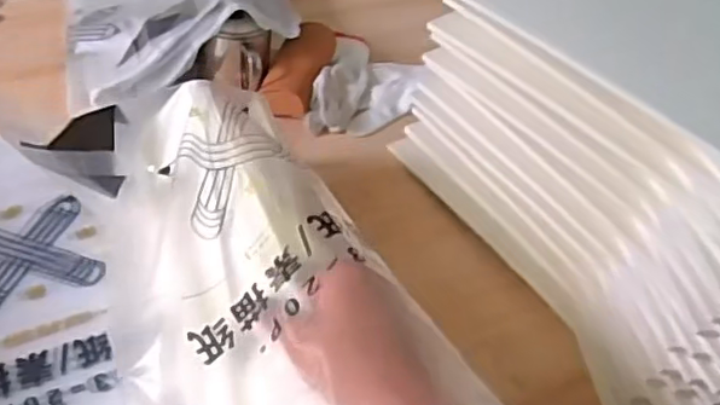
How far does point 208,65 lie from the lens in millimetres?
828

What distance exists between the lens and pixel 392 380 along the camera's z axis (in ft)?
1.293

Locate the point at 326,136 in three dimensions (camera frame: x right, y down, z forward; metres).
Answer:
(-0.039, -0.075, 0.823)

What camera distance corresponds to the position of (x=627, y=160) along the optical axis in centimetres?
58.4

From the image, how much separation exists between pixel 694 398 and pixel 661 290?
7.9cm

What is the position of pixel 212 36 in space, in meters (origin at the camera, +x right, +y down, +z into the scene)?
(-0.162, -0.180, 0.780)

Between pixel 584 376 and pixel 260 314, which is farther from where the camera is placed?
pixel 584 376

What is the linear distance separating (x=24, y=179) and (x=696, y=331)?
576 mm

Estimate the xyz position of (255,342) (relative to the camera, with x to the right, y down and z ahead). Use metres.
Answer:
(-0.065, 0.084, 0.450)

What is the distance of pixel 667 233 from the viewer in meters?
0.554

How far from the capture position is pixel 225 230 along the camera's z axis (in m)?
0.516

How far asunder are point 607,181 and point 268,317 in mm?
300

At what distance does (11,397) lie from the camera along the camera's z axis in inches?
20.89

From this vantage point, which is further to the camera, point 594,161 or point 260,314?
point 594,161

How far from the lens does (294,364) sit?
42.0 centimetres

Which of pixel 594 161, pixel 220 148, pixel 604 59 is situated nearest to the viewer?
pixel 220 148

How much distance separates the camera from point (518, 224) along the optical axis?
2.296 ft

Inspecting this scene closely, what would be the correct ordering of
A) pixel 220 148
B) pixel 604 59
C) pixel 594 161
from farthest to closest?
pixel 604 59, pixel 594 161, pixel 220 148

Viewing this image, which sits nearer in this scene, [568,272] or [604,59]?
[568,272]

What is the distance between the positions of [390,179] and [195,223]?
30.1 centimetres

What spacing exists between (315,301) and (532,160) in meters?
0.307

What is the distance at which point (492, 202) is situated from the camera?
726 millimetres

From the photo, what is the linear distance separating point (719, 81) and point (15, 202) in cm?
76.1
